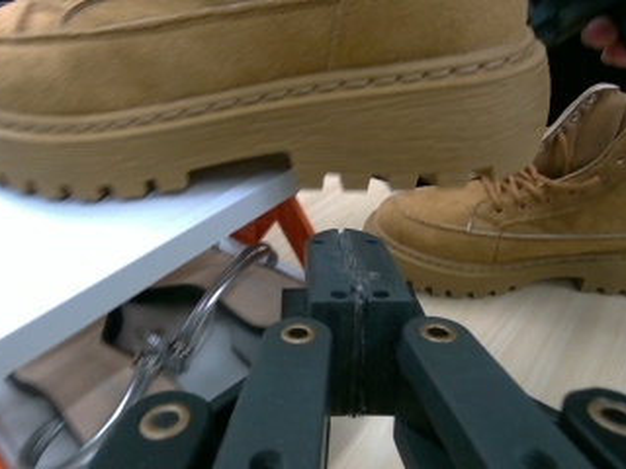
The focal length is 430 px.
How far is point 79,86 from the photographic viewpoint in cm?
15.3

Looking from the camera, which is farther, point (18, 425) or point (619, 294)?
point (619, 294)

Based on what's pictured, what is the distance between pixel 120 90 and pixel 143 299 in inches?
9.12

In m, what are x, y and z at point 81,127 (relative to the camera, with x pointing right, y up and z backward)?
(-0.087, 0.040, -0.157)

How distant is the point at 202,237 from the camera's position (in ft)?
0.507

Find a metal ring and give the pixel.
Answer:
(204, 313)

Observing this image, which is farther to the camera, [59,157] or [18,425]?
[18,425]

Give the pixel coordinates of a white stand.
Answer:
(40, 284)

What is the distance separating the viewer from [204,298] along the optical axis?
25.7 centimetres

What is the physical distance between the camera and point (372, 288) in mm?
82

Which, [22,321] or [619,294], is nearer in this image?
[22,321]

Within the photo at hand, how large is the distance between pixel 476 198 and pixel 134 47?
27.7 cm

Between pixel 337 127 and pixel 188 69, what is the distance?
56 mm

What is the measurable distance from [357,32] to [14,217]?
0.480 feet

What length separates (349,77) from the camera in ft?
0.473

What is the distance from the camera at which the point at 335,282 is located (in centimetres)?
8.4

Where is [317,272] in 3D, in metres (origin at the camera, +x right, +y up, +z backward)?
(0.001, -0.008, -0.088)

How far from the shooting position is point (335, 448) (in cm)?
25.8

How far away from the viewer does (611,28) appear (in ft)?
0.673
